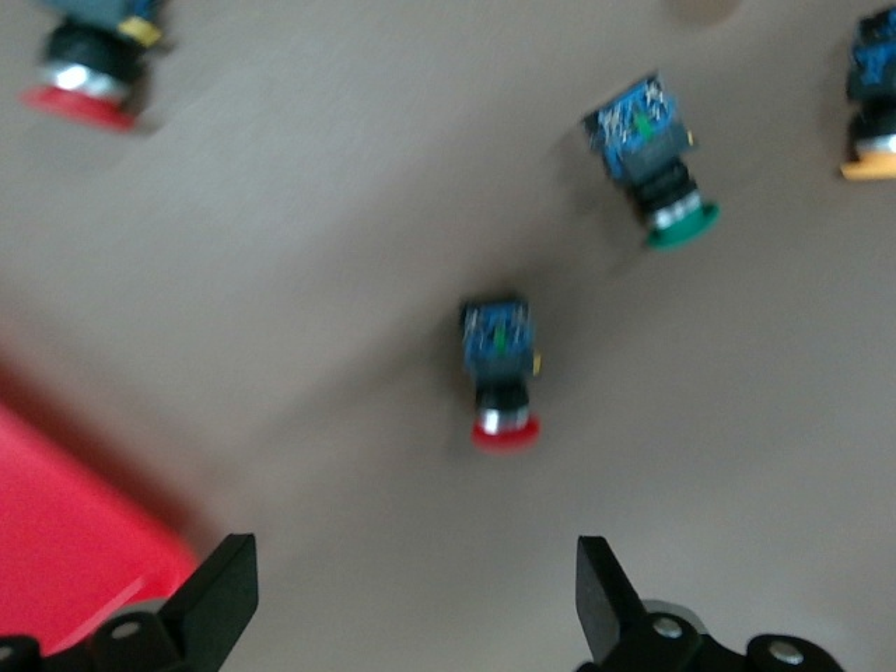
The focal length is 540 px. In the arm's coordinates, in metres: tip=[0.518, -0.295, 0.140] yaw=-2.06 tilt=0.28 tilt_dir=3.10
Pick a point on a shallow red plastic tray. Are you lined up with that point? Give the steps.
Shallow red plastic tray: at (86, 553)
Where the gripper would land: (401, 368)
Gap right in the picture ≈ -0.184 m
Gap up in the picture ≈ -0.099 m
Picture right, in the arm's axes = (cos(yaw), sin(yaw)) = (cos(-2.06), sin(-2.06)) = (-0.470, -0.883)
Picture up, in the arm's axes = (-sin(yaw), cos(yaw)) = (0.883, -0.470)
Move = gap right × picture right + gap up × picture up = -0.184 × (-0.470, -0.883) + (-0.099) × (0.883, -0.470) = (-0.001, 0.209) m
Target = tip + move = (0.518, -0.295) + (-0.001, 0.209) = (0.517, -0.086) m
Length of the move = √((-0.001)² + 0.209²) = 0.209 m
Lined up (within 0.02 m)? 0.209 ≥ 0.02, so no
